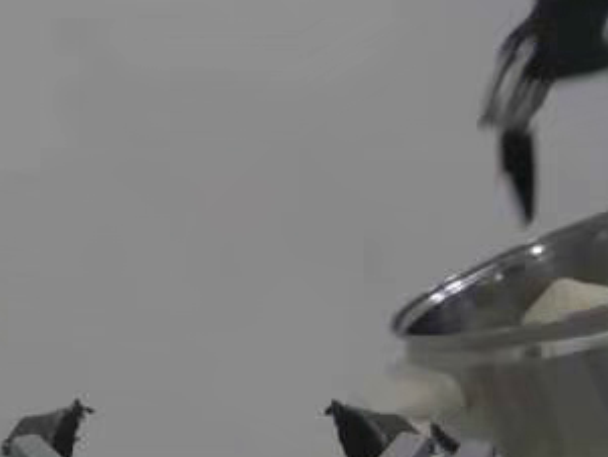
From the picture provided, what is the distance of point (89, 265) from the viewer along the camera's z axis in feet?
2.241

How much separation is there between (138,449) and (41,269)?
221 mm

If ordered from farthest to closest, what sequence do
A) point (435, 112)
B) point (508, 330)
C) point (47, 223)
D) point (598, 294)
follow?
point (435, 112), point (47, 223), point (598, 294), point (508, 330)

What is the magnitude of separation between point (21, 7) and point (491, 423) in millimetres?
605

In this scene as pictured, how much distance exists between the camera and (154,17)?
2.294ft

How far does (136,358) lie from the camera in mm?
691

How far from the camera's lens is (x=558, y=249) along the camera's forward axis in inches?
21.45

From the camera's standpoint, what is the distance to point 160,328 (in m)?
0.696

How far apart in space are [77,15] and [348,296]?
1.361 ft

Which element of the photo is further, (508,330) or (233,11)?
(233,11)

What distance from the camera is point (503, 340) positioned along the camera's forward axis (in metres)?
0.344

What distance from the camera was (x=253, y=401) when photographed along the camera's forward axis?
2.336ft

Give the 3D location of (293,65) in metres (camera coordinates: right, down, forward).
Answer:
(-0.014, -0.171, 0.724)

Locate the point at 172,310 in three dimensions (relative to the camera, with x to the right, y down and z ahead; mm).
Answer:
(-141, 87, 698)

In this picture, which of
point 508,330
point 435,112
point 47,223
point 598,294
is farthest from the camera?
point 435,112

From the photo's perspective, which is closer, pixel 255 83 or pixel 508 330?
pixel 508 330

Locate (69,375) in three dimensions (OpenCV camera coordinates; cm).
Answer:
(-25.1, 15.8, 67.8)

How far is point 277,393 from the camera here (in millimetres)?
717

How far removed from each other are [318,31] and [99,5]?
0.764 feet

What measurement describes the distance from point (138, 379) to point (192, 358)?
0.063 metres

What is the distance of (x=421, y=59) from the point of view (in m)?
0.749

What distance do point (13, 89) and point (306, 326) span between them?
1.320ft
